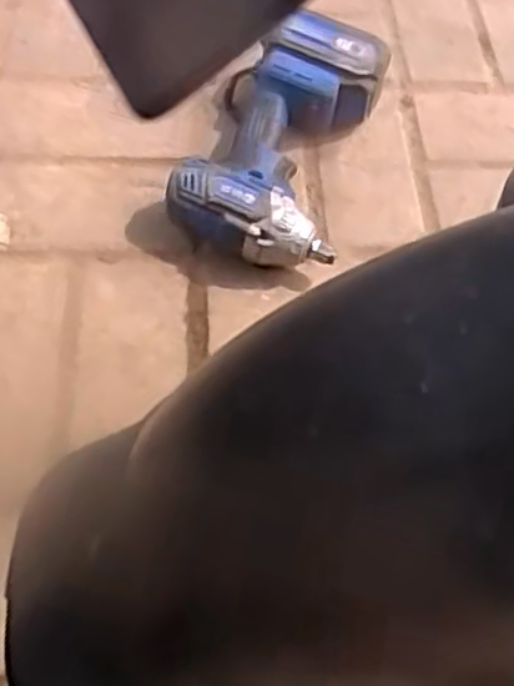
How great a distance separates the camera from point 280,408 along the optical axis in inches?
9.30

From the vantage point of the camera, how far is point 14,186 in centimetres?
71.2

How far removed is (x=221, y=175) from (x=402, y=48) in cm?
28.1

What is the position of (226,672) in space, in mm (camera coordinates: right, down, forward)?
(-8, 87, 255)

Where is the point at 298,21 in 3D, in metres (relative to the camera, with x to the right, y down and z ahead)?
(0.038, -0.295, 0.715)

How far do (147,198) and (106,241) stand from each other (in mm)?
54

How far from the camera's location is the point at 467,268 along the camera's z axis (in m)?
0.21

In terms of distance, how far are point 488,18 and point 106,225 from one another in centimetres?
47.3

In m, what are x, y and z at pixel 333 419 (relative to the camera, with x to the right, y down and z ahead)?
(0.020, 0.018, 0.221)

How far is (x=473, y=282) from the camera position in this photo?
20.6 cm

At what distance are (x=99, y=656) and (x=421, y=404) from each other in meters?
0.13

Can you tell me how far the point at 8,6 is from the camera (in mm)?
791

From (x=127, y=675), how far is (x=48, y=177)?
52.3cm

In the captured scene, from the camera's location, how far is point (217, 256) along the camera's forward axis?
68.4cm

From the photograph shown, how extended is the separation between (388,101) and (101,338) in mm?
354

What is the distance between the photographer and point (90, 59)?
0.75 m

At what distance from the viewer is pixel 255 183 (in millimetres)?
662

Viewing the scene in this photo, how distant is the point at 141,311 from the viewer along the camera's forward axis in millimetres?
673
